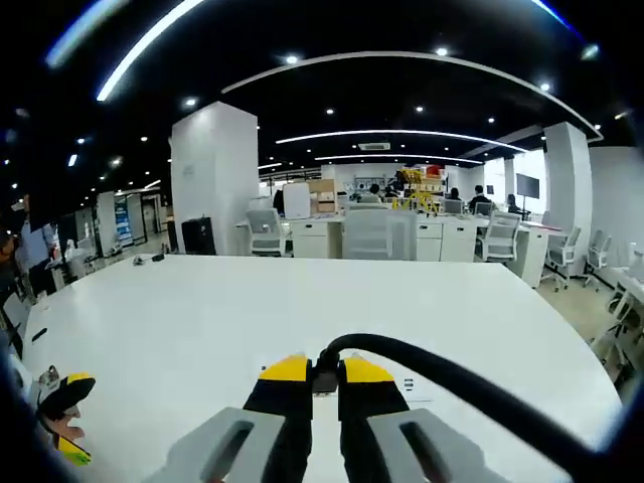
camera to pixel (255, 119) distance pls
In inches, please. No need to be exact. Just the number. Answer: 115
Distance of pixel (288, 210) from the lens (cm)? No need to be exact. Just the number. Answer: 230
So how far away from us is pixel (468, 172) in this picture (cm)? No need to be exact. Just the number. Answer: 486
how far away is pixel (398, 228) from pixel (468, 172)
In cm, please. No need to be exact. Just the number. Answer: 568
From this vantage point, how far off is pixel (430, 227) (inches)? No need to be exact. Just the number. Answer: 77
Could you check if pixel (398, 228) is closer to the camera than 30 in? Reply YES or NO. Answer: NO.
